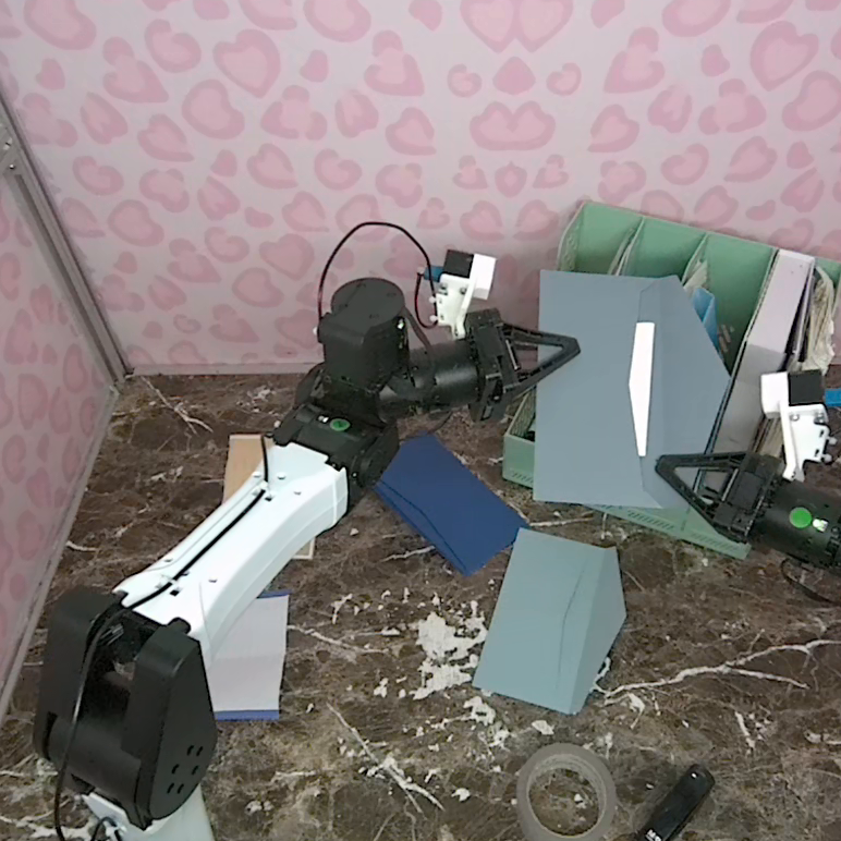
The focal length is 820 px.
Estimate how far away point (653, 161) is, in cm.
102.7
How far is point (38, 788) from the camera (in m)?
0.851
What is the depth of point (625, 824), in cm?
82.4
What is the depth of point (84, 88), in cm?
94.2
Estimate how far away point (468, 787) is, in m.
0.847
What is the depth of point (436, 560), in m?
1.022
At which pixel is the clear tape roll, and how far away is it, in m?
(574, 755), 0.827 m
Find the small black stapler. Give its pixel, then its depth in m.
(672, 817), 0.796 m
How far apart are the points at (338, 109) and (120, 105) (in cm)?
25.5
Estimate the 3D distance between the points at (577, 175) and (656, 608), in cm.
55.1
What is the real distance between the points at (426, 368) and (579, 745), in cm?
46.1
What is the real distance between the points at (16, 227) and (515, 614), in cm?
78.4
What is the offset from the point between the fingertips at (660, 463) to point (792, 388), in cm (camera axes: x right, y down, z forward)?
9.4, -6.1, -4.7
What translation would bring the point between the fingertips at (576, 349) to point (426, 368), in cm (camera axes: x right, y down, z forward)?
-13.2, 2.2, -5.0
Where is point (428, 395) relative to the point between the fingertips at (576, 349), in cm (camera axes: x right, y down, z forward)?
-13.0, 4.4, -4.6
